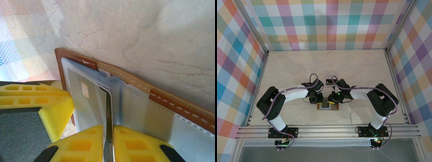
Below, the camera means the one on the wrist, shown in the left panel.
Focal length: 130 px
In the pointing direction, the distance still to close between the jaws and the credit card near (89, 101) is 1.7 centimetres.
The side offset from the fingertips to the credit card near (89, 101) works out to 1.5 centimetres to the left.
